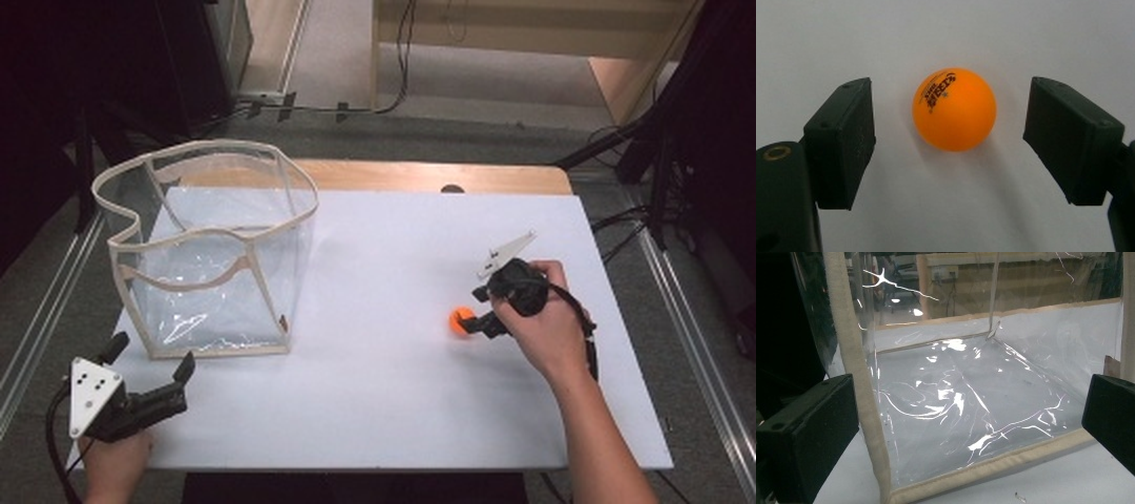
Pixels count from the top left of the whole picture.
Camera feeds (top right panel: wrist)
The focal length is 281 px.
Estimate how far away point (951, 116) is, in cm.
12.2
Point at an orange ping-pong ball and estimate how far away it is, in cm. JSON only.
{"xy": [953, 108], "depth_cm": 12.2}
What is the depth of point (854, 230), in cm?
14.8
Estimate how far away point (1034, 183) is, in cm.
14.9
